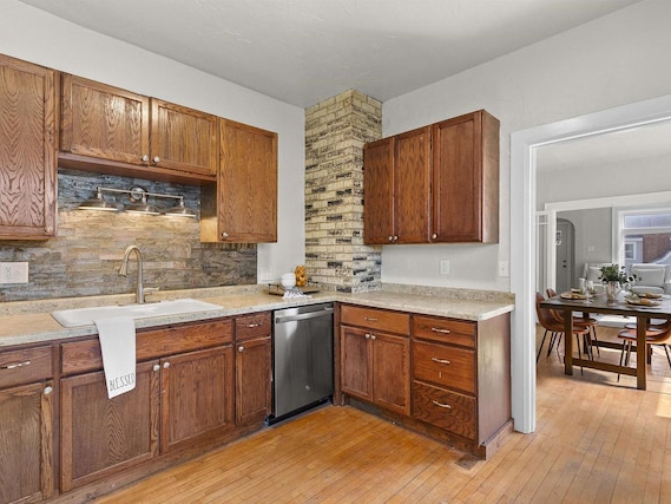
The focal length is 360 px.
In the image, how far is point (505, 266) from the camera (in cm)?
271

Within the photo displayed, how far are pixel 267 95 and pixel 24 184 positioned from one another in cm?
211

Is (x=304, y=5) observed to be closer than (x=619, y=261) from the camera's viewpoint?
Yes

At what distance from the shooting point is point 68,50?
2.32m

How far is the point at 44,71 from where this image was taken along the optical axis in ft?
6.66

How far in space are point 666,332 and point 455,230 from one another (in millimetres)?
2545

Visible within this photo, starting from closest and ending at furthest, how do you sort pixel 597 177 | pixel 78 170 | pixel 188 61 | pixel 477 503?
pixel 477 503 → pixel 78 170 → pixel 188 61 → pixel 597 177

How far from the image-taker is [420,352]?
2507 mm

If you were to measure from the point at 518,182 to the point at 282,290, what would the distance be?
2047mm

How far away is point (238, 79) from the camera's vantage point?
312cm

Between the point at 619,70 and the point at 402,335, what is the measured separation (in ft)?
7.12

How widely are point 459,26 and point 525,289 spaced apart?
186cm

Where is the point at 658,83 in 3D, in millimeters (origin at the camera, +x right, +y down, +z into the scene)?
(1868, -975, 2077)

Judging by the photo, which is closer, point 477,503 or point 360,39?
point 477,503

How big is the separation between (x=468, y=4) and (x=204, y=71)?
6.75ft

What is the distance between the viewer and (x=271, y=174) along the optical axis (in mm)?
3089

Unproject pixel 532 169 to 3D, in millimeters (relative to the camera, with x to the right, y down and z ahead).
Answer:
(1441, -604, 2627)

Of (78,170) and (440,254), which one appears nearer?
(78,170)

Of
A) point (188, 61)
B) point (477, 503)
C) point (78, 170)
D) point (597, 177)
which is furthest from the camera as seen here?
point (597, 177)

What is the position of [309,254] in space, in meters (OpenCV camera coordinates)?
(-0.26, 0.02, 3.65)

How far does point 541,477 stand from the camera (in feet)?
6.80

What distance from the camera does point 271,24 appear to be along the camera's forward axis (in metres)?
2.34

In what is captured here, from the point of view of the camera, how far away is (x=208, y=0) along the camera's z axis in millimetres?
2114
